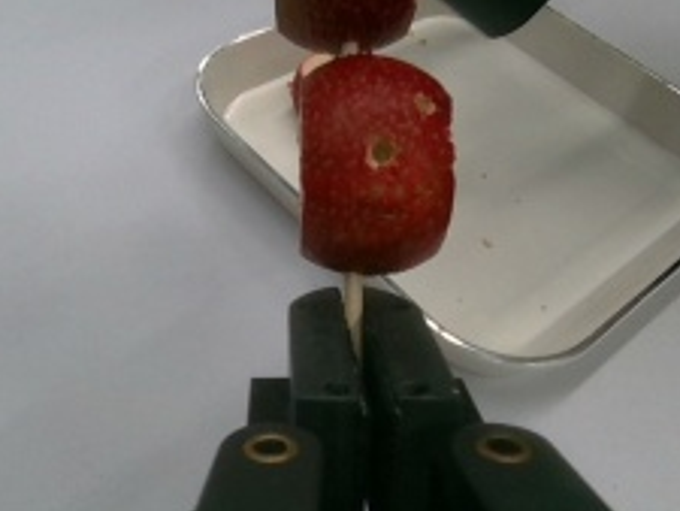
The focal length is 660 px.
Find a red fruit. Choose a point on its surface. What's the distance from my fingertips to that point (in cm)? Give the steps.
Where the fingertips would meet: at (337, 349), depth ≈ 11.4 cm
Red fruit: at (376, 146), depth ≈ 8.4 cm
Forward = object depth - fingertip depth = 8.4 - 11.4 = -3.0 cm
Right of the fingertips ≈ 0.3 cm
Down from the fingertips ≈ -2.8 cm
Total distance = √(forward² + right² + down²) = √((-3.0)² + 0.3² + (-2.8)²) = 4.1 cm
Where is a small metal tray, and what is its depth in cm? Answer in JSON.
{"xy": [608, 173], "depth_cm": 22.9}
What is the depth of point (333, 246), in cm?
8.9
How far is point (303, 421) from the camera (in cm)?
7.9
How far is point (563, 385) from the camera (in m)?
0.18
